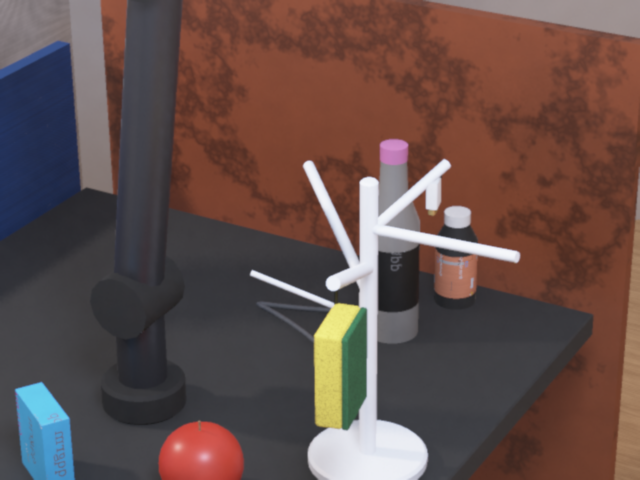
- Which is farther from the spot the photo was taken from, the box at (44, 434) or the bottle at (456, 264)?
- The bottle.
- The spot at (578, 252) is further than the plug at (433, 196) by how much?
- 0.43m.
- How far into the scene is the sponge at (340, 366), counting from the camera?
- 1.54m.
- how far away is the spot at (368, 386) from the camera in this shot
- 1.73m.
